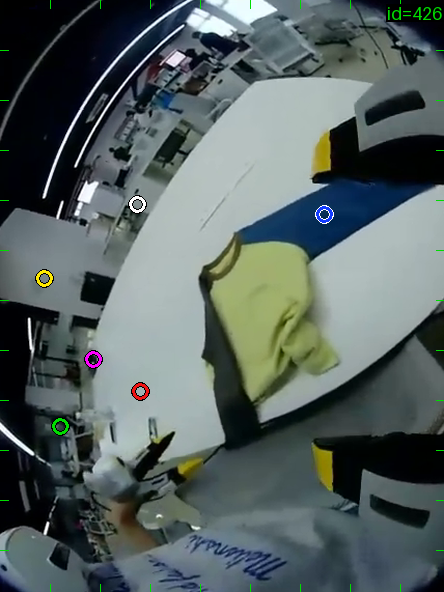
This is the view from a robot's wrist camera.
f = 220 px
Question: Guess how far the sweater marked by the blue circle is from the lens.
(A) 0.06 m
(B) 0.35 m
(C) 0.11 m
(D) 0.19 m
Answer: B

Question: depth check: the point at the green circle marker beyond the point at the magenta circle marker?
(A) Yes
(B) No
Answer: A

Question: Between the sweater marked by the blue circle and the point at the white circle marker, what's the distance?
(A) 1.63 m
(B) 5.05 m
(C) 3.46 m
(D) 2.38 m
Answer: D

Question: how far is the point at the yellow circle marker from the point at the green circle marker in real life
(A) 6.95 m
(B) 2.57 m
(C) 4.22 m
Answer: C

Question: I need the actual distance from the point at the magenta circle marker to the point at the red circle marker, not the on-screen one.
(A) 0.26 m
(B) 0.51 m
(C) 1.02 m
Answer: C

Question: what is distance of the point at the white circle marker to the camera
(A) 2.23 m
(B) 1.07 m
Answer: A

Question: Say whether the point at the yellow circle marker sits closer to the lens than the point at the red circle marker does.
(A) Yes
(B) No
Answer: B

